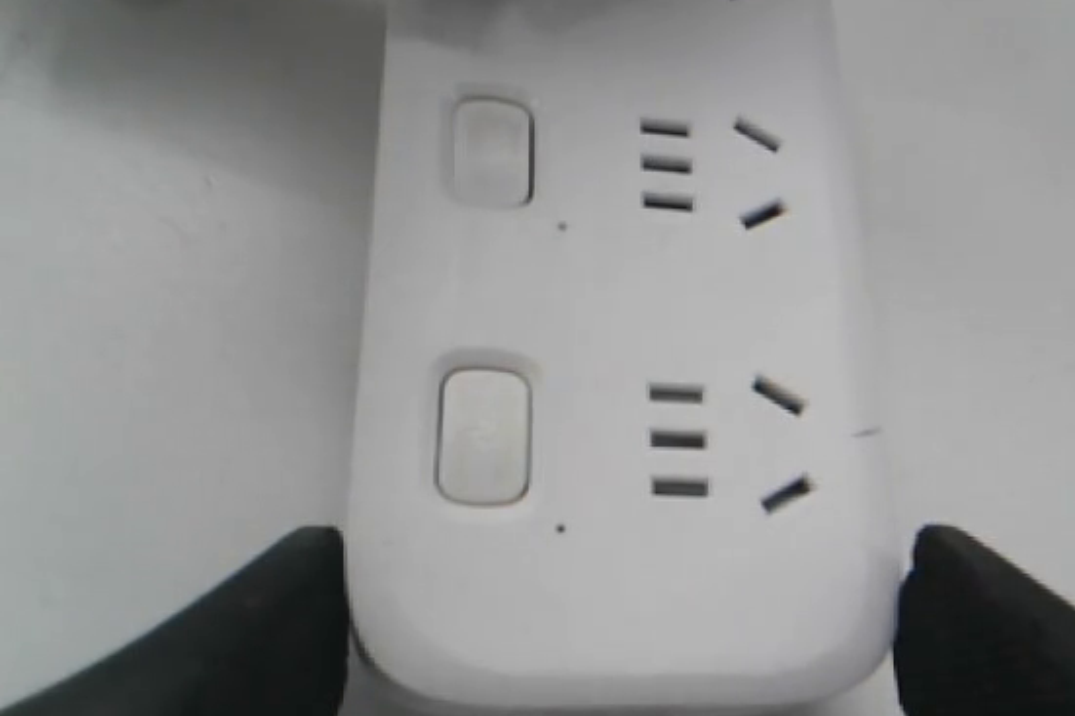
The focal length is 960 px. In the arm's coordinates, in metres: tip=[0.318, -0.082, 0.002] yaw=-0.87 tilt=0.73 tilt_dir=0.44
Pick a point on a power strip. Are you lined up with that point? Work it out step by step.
Power strip: pixel (625, 601)
Spot straight below the gripper: (634, 635)
Gap right in the picture ≈ -0.006 m
Gap up in the picture ≈ 0.002 m
Picture right, in the arm's axes = (cos(yaw), sin(yaw)) = (cos(-0.87), sin(-0.87)) = (0.645, -0.764)
Picture up, in the arm's axes = (-sin(yaw), cos(yaw)) = (0.764, 0.645)
Move = gap right · picture right + gap up · picture up = -0.006 · (0.645, -0.764) + 0.002 · (0.764, 0.645) = (-0.002, 0.006) m
New position = tip + move = (0.318, -0.082) + (-0.002, 0.006) = (0.316, -0.076) m
Length of the move = √((-0.002)² + 0.006²) = 0.006 m
Lined up (within 0.02 m)? 0.006 < 0.02, so yes
